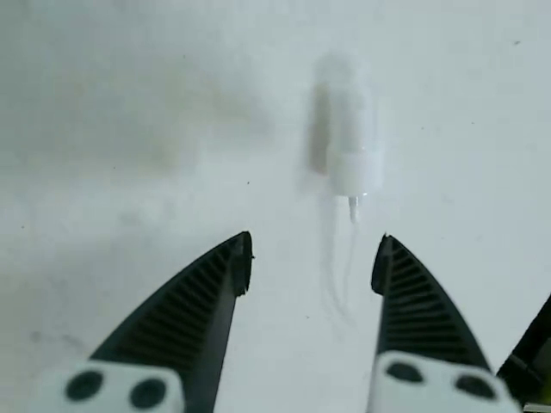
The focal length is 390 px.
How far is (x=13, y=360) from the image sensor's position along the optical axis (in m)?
0.173

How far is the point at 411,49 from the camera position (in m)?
0.188

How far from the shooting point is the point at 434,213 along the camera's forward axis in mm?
234

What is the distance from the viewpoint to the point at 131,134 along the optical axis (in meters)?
0.157

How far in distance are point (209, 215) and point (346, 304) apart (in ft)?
0.349

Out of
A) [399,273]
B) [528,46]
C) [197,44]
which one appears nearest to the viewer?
[399,273]

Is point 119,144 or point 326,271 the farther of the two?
point 326,271

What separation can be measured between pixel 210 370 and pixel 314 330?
14.9 cm

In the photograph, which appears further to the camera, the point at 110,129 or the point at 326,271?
the point at 326,271

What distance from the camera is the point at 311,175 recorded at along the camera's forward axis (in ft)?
0.639

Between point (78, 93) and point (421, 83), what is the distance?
0.511 feet

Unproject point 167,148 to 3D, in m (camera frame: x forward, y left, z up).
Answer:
(0.165, 0.049, 0.025)

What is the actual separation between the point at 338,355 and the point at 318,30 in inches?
7.58

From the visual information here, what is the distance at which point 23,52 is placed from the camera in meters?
0.131

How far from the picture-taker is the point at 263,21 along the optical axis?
160 millimetres

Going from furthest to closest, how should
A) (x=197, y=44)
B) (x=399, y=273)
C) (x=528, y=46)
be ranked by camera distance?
(x=528, y=46)
(x=197, y=44)
(x=399, y=273)

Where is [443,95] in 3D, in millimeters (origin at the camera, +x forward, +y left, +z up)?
(204, -85, 58)

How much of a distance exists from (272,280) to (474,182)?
136 millimetres

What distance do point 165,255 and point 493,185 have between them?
0.200 metres

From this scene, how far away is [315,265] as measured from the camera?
0.217 meters

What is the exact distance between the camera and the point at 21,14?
0.416 ft

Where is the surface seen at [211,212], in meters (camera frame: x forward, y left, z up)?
(0.183, 0.033, -0.003)

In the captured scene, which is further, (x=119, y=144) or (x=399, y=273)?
(x=119, y=144)
